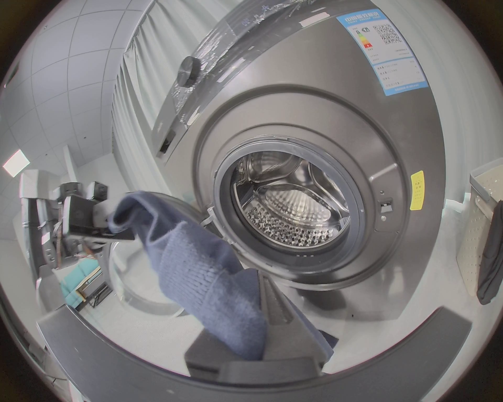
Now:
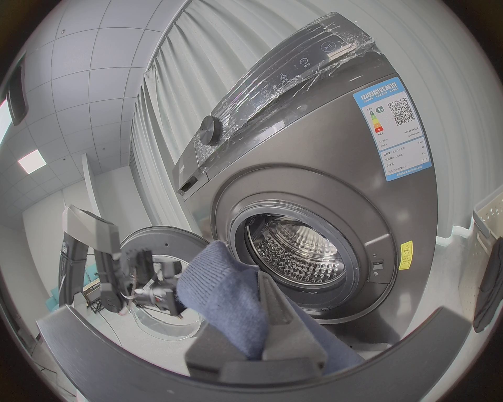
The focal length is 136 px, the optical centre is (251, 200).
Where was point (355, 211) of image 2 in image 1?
[356, 135]
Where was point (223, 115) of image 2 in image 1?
[202, 55]
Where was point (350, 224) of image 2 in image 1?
[351, 153]
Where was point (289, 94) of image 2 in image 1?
[271, 20]
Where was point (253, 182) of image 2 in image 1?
[237, 118]
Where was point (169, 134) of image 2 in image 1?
[150, 110]
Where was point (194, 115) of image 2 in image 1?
hidden
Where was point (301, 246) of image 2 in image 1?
[293, 214]
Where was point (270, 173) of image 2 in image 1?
[255, 102]
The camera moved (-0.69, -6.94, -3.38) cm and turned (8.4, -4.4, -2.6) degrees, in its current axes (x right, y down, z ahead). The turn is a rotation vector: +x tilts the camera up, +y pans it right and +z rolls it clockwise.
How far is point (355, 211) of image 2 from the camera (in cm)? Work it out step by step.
Same point in image 1: (356, 135)
Lens distortion: too large to triangulate
Depth by eye ≈ 16.2 cm
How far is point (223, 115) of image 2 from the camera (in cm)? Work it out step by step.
Same point in image 1: (202, 55)
Lens distortion: too large to triangulate
Depth by eye ≈ 22.3 cm
